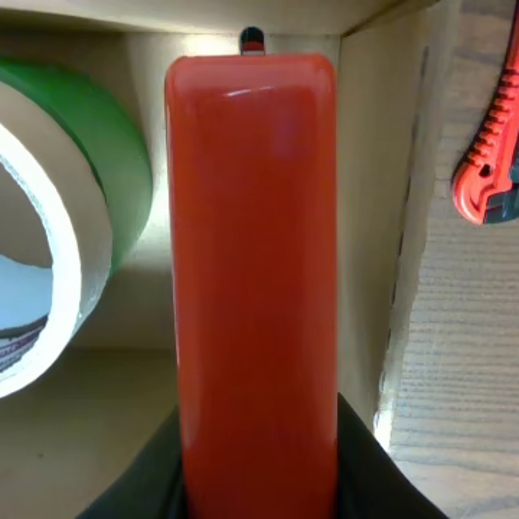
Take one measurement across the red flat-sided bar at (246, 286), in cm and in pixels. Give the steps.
True size ≈ 2.2 cm
Edges: (174, 287), (334, 286)
Size in the image = √((334 - 174)² + (287 - 286)²) = 160 px
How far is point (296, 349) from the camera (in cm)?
6.4
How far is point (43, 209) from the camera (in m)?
0.106
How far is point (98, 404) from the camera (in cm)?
17.7
